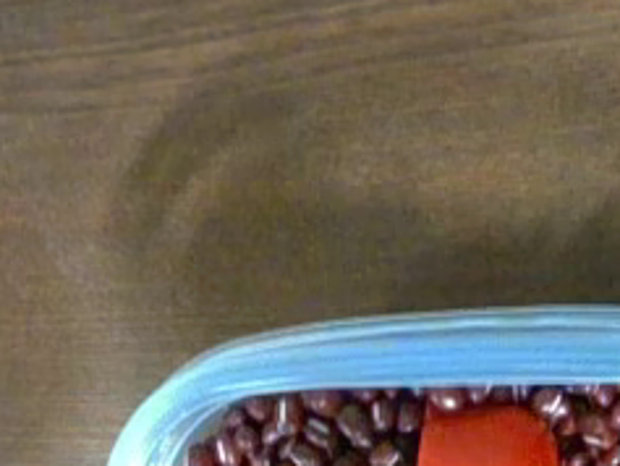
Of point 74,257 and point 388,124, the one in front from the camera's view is point 388,124.
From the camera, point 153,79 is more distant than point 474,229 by 35 mm.
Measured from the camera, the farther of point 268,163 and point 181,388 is point 268,163.
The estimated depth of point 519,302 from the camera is 216 mm.
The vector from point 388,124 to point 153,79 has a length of 71 mm.
